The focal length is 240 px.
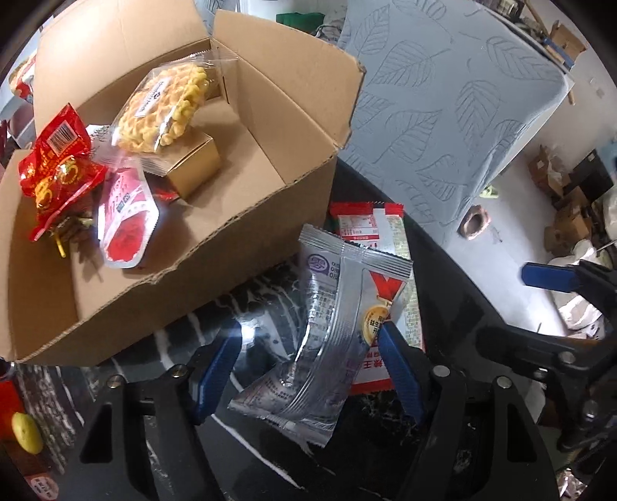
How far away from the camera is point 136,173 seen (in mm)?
139

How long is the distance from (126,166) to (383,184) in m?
0.444

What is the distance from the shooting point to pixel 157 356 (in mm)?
140

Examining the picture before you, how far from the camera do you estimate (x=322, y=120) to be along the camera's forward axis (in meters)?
0.102

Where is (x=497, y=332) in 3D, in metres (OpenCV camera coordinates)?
(0.174, 0.066, 0.158)

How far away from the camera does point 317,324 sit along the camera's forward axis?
107 millimetres

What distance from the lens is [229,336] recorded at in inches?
3.85

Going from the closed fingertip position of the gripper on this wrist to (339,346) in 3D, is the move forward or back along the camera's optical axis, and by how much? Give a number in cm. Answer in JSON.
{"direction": "back", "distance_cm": 2.5}

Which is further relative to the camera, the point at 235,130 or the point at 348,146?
the point at 348,146

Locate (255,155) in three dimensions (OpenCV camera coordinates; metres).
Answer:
(-0.047, -0.095, 0.195)

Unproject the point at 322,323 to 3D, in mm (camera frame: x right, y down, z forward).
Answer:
(7, 29, 108)

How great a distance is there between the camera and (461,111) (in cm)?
29.0

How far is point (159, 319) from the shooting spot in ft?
0.409

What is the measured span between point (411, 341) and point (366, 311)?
0.064 meters

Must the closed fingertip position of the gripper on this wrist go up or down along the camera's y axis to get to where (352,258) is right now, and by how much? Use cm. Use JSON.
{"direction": "up", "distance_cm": 3.6}

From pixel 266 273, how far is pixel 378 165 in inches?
15.09

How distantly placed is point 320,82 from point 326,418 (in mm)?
176

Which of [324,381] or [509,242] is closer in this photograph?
[324,381]

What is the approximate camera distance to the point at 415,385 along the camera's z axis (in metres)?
0.068

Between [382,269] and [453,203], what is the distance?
38.9cm

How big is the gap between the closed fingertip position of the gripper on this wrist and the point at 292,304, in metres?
0.031

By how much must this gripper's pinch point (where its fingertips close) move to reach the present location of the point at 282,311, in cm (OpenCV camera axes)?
(-1.7, -0.1, 2.7)

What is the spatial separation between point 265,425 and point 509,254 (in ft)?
4.888

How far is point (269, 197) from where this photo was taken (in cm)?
8.7

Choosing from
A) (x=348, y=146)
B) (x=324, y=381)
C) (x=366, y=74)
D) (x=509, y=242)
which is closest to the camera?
(x=324, y=381)

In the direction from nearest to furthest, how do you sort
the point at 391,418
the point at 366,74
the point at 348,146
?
the point at 391,418 < the point at 366,74 < the point at 348,146

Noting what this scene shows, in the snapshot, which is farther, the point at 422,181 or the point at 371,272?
the point at 422,181
